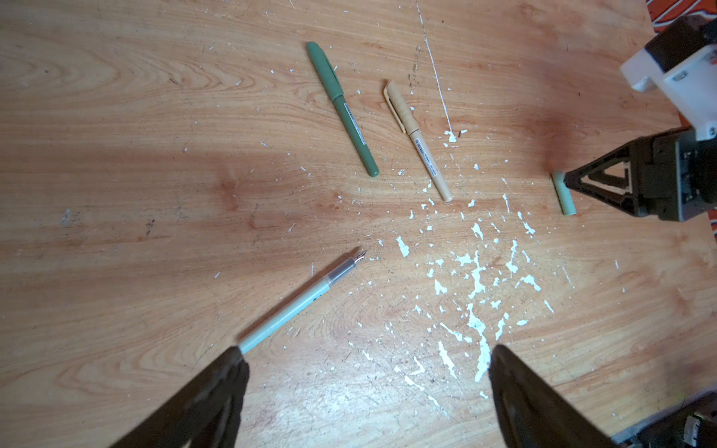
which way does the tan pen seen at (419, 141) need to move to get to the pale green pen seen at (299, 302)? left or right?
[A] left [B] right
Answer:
A
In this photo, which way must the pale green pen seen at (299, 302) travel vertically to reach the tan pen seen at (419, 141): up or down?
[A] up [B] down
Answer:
A
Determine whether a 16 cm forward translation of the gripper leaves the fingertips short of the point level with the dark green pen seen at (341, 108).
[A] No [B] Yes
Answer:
B
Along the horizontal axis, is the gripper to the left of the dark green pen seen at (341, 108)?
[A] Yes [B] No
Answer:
B
